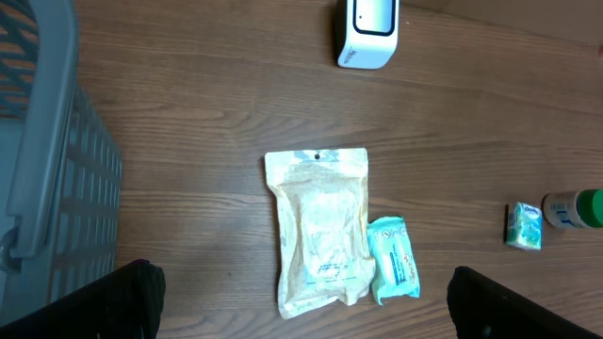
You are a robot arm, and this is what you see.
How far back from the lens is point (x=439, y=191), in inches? Looks like 20.9 inches.
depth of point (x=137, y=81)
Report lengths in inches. Approximately 17.0 inches.
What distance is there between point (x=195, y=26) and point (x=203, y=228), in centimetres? About 30.6 centimetres.
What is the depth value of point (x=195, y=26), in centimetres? I'd estimate 46.8 centimetres.
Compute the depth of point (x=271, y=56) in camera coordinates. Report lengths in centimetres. Close to 49.3 centimetres.
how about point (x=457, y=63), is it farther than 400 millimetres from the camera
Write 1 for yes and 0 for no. 1
